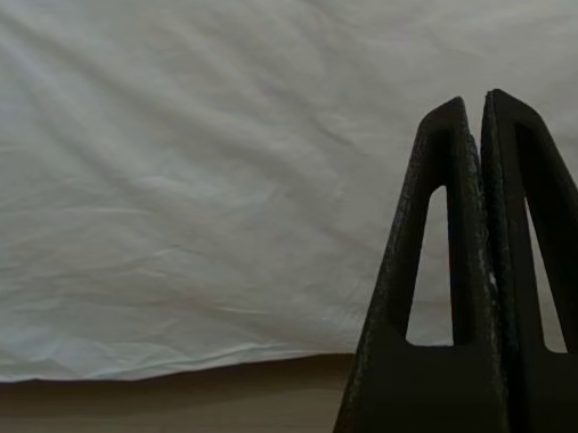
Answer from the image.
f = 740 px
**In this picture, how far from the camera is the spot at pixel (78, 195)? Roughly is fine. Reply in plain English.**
Somewhere near 60 cm.

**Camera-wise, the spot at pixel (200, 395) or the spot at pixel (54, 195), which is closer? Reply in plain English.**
The spot at pixel (54, 195) is nearer the lens.

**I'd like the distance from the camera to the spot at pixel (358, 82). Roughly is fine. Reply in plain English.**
About 53 cm from the camera.

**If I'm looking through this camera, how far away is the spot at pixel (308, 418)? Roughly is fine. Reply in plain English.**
84 cm or so.

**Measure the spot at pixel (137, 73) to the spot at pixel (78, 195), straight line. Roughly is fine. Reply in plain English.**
It comes to 11 cm.

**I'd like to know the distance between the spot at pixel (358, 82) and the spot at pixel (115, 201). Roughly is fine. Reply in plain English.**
They're about 21 cm apart.

